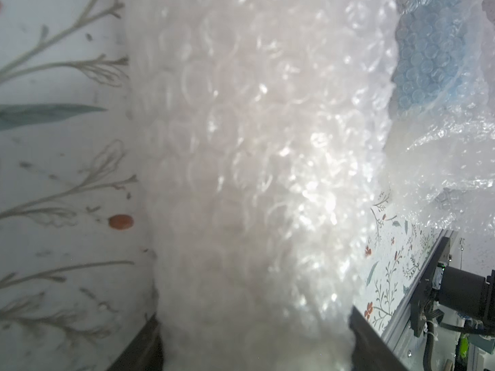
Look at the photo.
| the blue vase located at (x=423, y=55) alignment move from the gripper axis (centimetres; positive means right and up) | [+13.4, +8.6] |
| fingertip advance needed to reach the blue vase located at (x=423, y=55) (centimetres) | 14.9 |
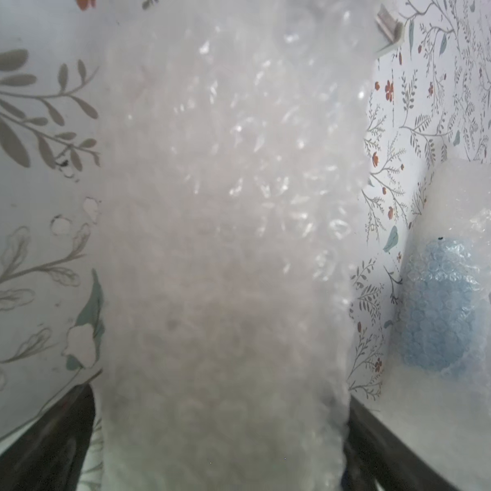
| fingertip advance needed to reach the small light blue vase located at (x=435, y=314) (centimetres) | 13.6 |
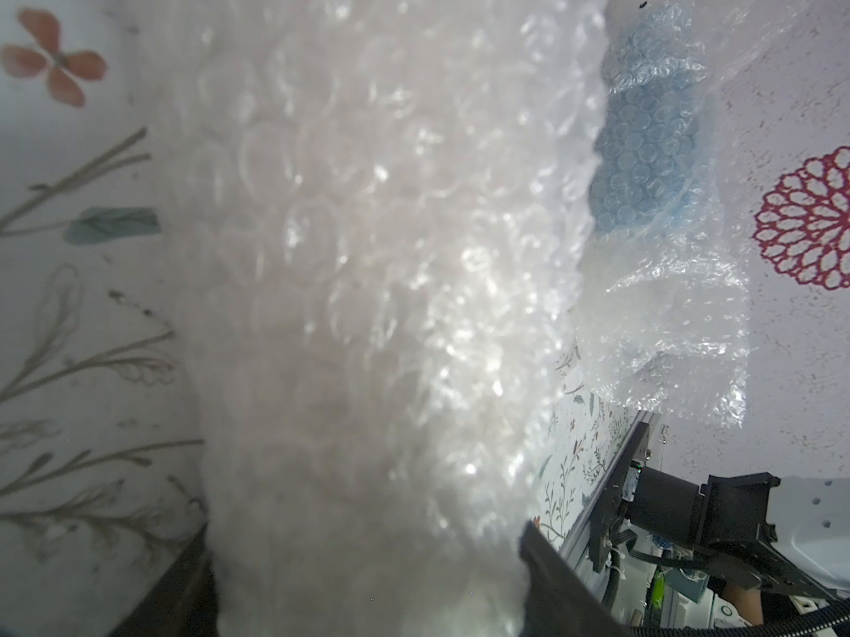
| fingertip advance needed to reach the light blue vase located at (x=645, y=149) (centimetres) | 16.4 |
